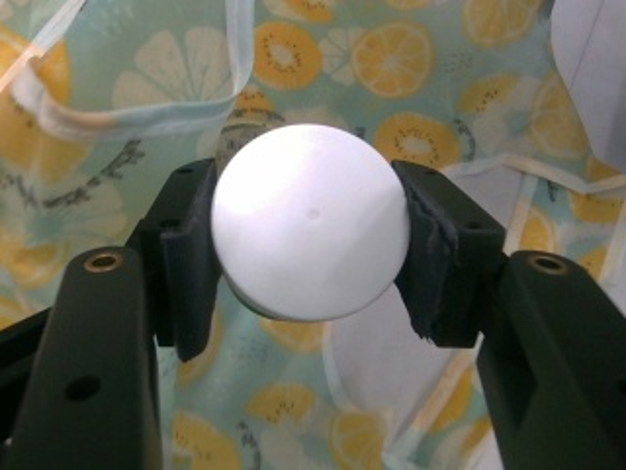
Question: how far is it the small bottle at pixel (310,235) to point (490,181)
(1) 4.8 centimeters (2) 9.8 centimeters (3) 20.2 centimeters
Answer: 3

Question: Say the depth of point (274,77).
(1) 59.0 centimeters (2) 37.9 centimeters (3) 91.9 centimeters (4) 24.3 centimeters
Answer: 4

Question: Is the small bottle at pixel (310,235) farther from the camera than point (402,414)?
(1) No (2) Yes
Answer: 1

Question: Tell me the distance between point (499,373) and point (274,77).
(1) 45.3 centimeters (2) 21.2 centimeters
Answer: 2

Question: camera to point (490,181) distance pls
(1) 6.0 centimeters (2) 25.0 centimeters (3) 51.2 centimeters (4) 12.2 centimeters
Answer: 2

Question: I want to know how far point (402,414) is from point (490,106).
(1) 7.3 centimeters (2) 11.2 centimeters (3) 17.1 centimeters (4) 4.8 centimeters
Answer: 3

